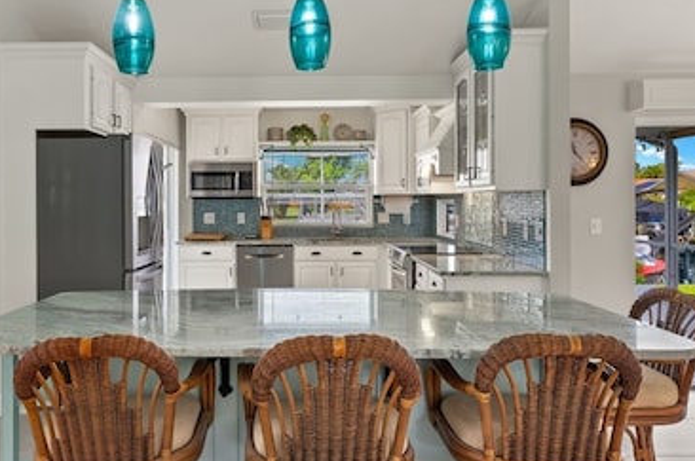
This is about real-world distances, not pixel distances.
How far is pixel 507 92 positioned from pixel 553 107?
0.89 ft

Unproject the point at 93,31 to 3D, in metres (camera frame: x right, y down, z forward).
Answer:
(-1.70, -1.33, 4.25)

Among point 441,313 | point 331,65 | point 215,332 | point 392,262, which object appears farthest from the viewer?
point 392,262

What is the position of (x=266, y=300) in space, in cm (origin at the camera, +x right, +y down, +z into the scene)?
(-34, 29, 275)

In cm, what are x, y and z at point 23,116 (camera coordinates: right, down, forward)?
(-198, -69, 386)

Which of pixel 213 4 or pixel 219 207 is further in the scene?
pixel 219 207

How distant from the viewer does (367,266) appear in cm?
621

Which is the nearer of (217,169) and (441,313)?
(441,313)

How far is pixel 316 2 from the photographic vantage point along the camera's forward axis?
7.67ft

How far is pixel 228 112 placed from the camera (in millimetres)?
6319

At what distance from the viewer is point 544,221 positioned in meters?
4.12

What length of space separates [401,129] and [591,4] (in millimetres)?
2471

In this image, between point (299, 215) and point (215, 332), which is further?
point (299, 215)

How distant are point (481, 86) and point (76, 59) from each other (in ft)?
8.19

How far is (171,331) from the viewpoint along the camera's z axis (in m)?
2.11

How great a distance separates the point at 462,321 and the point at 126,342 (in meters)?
1.18

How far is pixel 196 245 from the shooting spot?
19.9 feet

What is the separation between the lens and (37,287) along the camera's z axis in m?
3.94

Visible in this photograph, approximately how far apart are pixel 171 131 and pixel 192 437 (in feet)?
14.6

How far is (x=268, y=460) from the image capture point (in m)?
1.78

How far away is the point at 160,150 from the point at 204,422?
3550mm

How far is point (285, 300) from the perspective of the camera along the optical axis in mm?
2756

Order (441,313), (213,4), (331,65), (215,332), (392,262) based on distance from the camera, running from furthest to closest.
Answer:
1. (392,262)
2. (331,65)
3. (213,4)
4. (441,313)
5. (215,332)
